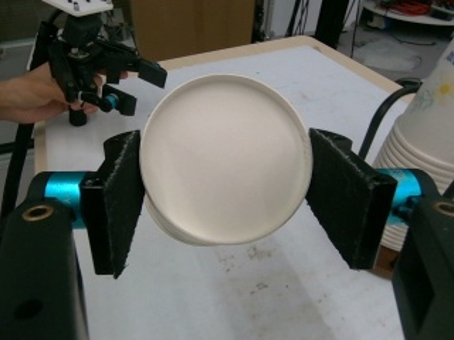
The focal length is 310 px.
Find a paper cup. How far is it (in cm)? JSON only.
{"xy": [226, 152], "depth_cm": 10.0}
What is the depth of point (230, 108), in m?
0.10
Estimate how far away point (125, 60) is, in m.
0.39
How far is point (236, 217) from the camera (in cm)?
9.7
